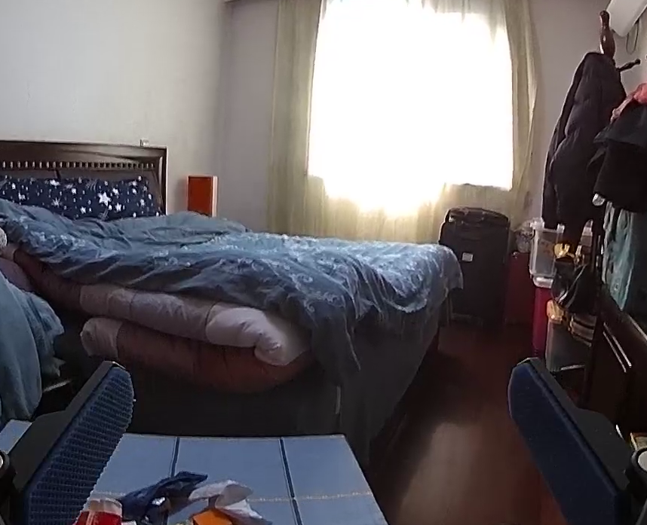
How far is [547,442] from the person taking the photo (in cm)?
9.2

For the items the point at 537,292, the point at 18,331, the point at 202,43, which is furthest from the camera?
the point at 202,43

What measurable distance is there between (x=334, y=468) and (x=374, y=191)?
2917 millimetres

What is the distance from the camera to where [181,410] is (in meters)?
0.887

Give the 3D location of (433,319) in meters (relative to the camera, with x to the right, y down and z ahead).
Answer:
(0.486, 0.258, 2.006)

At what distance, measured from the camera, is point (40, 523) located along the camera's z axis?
6.7 centimetres

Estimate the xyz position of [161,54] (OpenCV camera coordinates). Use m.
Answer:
(-1.237, -1.570, 3.105)

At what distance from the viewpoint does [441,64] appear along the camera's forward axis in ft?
10.205

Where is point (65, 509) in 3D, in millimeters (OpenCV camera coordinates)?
(-54, 54, 77)

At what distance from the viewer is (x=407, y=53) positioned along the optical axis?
319.0 centimetres

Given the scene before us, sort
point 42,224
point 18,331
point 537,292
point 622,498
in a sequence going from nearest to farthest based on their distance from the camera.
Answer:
1. point 622,498
2. point 18,331
3. point 42,224
4. point 537,292

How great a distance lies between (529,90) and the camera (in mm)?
2908

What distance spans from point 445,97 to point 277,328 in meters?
2.836

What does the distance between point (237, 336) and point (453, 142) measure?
2.761m

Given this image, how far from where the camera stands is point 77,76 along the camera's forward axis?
2.437m

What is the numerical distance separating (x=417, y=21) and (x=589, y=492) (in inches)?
143.96

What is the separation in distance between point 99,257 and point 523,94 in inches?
117.77

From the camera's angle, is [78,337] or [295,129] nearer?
[78,337]

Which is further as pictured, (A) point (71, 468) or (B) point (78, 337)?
(B) point (78, 337)

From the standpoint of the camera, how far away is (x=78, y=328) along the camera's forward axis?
102.9 cm

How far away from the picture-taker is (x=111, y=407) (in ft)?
0.332

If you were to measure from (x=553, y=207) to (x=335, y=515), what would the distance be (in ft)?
5.361

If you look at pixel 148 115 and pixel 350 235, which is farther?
pixel 350 235
